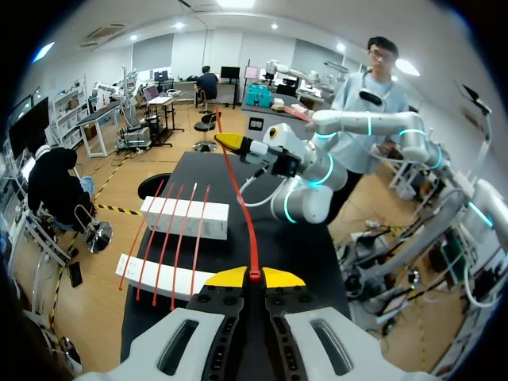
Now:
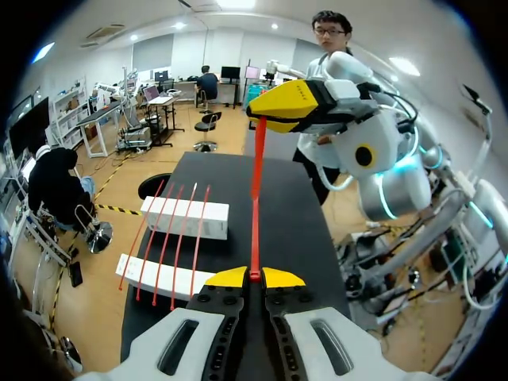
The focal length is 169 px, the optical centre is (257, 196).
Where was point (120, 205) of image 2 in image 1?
[119, 205]
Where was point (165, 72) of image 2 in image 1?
[165, 72]
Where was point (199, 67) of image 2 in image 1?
[199, 67]
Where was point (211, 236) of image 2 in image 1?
[211, 236]
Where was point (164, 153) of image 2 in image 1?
[164, 153]
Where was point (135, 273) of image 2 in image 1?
[135, 273]
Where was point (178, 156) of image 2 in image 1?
[177, 156]
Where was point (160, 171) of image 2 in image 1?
[160, 170]
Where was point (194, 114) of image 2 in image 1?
[193, 114]
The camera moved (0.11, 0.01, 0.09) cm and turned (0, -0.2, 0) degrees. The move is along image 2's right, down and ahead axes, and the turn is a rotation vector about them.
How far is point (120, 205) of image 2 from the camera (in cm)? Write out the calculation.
Match in image 1: (119, 205)
Lens distortion: too large to triangulate
Estimated depth ~ 141.1 cm
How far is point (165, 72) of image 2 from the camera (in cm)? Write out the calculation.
Match in image 1: (165, 72)
Lens distortion: too large to triangulate
Estimated depth ~ 342.4 cm
